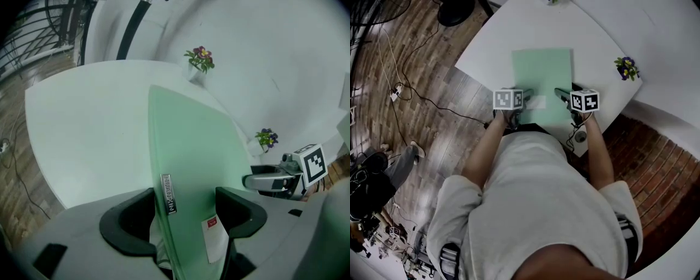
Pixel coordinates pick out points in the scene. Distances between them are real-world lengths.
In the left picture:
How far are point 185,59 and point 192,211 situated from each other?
2.022ft

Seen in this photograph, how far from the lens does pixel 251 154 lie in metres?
0.37

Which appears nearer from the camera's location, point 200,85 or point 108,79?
point 108,79

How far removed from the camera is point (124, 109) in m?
0.15

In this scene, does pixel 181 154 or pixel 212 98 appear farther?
pixel 212 98

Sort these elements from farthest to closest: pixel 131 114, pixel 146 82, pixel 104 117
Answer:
pixel 146 82, pixel 131 114, pixel 104 117

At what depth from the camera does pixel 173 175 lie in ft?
0.28

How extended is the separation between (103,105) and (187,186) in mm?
179

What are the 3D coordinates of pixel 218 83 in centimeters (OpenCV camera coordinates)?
(22.2, -30.0, 41.2)

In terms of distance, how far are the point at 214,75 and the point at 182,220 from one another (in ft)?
1.85

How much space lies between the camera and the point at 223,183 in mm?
103

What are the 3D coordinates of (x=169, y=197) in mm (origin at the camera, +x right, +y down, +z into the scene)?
(-6, 50, 72)

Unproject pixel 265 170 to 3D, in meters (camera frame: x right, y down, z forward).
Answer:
(0.233, 0.077, 0.166)

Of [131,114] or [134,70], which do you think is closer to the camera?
[131,114]

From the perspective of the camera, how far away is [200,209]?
0.08m

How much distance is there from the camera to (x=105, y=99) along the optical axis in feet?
0.46

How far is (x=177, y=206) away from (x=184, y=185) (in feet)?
0.07

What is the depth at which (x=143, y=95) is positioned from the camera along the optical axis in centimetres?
19.0

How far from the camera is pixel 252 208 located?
1.34 inches

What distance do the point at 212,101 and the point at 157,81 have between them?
0.28 metres

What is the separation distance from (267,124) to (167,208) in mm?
634

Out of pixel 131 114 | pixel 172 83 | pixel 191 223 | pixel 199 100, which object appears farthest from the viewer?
pixel 199 100

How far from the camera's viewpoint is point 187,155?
0.10m
